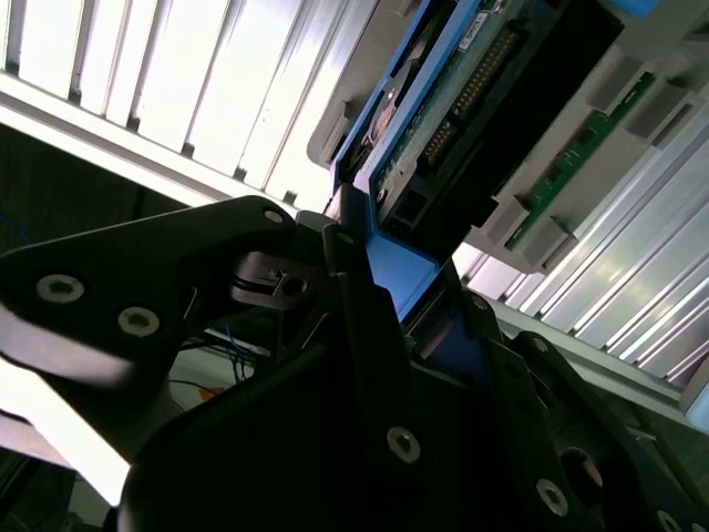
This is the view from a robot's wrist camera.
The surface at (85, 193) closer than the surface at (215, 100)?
Nope.
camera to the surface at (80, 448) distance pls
~0.066 m.
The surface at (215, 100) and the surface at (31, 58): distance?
~0.119 m.
